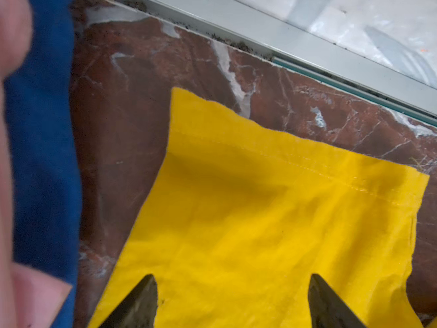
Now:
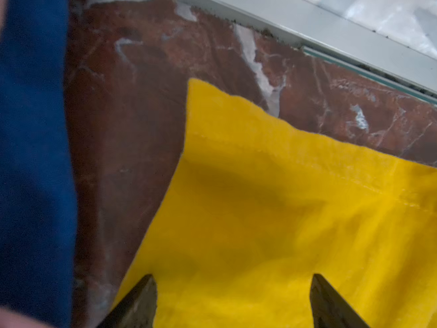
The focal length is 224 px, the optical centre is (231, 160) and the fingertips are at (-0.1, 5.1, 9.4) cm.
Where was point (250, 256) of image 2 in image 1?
[225, 233]
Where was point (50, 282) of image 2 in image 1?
[61, 251]
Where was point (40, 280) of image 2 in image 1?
[53, 249]
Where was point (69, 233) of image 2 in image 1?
[75, 213]
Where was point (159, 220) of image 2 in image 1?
[149, 204]
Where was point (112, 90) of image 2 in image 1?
[109, 95]
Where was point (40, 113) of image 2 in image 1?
[52, 114]
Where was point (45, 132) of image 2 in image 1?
[55, 130]
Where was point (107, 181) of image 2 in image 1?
[105, 171]
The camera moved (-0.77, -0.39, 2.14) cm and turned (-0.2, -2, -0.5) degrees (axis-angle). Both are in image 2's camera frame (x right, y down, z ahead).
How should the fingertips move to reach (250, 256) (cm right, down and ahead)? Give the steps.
Match in image 1: (225, 233)
Lens distortion: small
Without the rotation = (225, 233) rotated by (0.2, 2, 0.5) degrees = (232, 232)
Disparity in y = 232 - 256 = -24 px
Pixels from centre = 232 - 160 = 72 px
Depth = (focal length · move down - pixels from centre · move ahead) / disparity = (224 · (-0.39) - 72 · 2.14) / (-24) = (-87.36 - 154.08) / (-24) = -241.44 / (-24) = 10.1 cm
Right of the camera ≈ 0.8 cm
Down from the camera ≈ 4.0 cm
Offset = (right, down, depth) - fingertips = (0.8, 4.0, 10.1) - (-0.1, 5.1, 9.4) = (0.9, -1.1, 0.7) cm
Would the fingertips close on that exact spot? maybe
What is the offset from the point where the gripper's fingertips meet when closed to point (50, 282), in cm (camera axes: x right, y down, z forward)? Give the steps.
Match in image 1: (61, 251)
Lens distortion: small
Without the rotation = (61, 251) rotated by (0.2, 2, 0.5) degrees = (72, 246)
Disparity in y = 246 - 282 = -36 px
Pixels from centre = 246 - 160 = 86 px
Depth = (focal length · move down - pixels from centre · move ahead) / disparity = (224 · (-0.39) - 86 · 2.14) / (-36) = (-87.36 - 184.04) / (-36) = -271.4 / (-36) = 7.5 cm
Right of the camera ≈ -6.1 cm
Down from the camera ≈ 3.9 cm
Offset = (right, down, depth) - fingertips = (-6.1, 3.9, 7.5) - (-0.1, 5.1, 9.4) = (-6.0, -1.2, -1.9) cm
Would the fingertips close on that exact spot? no
